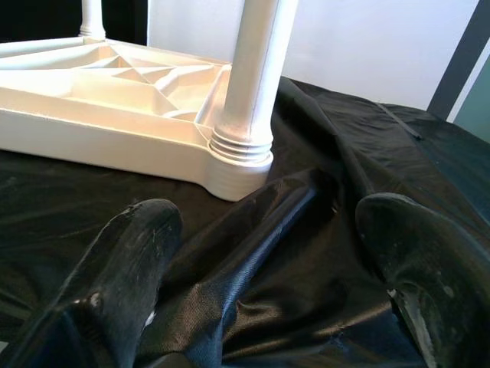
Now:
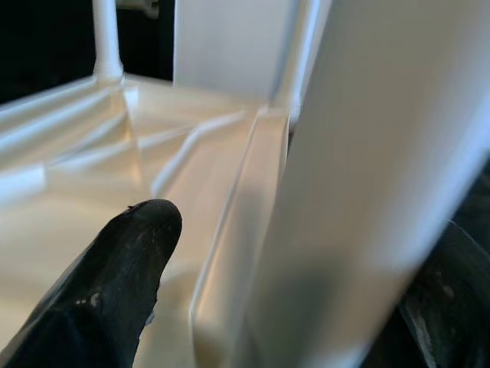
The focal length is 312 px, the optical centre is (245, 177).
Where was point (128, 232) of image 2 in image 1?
on the gripper
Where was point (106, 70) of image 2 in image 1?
[91, 33]
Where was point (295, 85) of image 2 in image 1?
hidden
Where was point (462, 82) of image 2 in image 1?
out of view
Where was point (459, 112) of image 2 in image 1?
out of view
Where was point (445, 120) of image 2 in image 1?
out of view
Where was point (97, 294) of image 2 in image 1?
on the gripper
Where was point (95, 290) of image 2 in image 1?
on the gripper
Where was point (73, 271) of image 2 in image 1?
on the gripper
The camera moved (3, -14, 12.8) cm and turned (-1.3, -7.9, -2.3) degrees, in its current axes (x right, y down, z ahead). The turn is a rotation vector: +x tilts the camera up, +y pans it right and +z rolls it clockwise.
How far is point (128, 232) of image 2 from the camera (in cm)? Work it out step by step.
In image 1: it moves with the camera, so can't triangulate
Depth: about 7.2 cm
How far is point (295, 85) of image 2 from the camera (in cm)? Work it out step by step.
In image 1: hidden, so can't triangulate
Depth: about 52.4 cm
